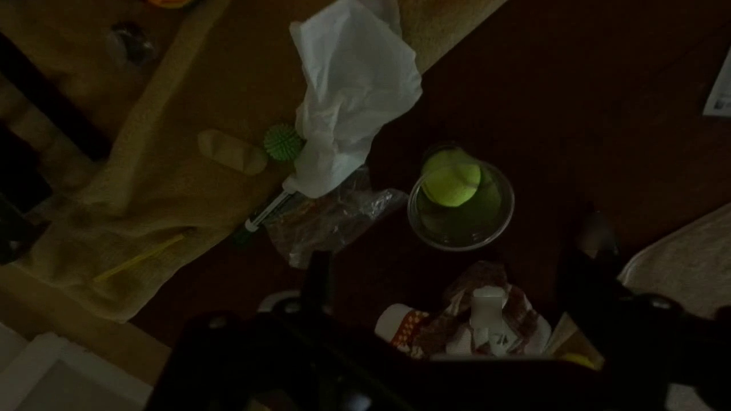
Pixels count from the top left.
camera to the white tissue at (360, 97) distance pls
(Unit: inches)
Answer: 15.6
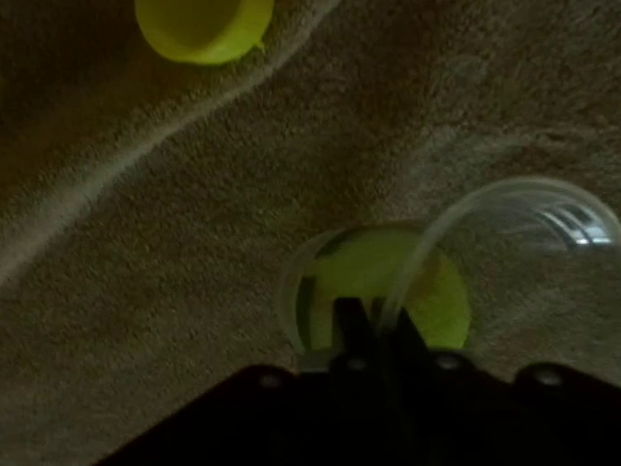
camera to the towel at (158, 236) distance pls
(Unit: inches)
Answer: 13.9
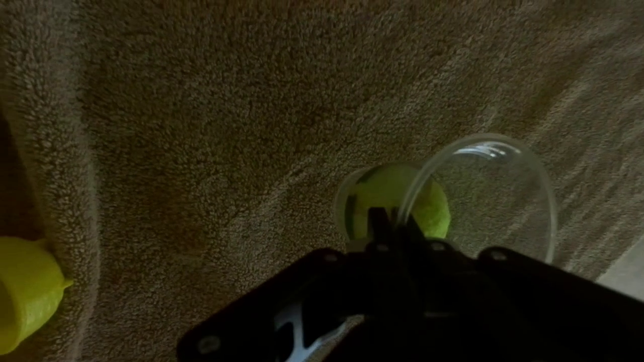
camera to point (197, 306) distance pls
(Unit: inches)
Answer: 10.9
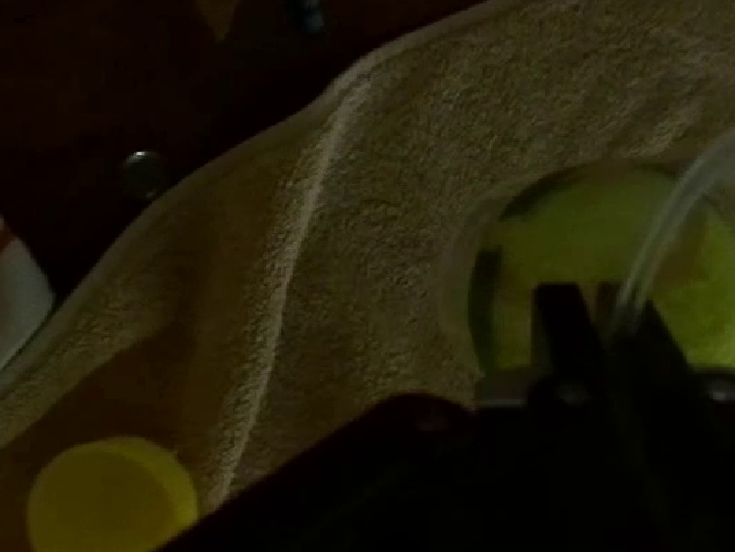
camera to the tan towel at (489, 91) distance pls
(Unit: inches)
Answer: 15.9
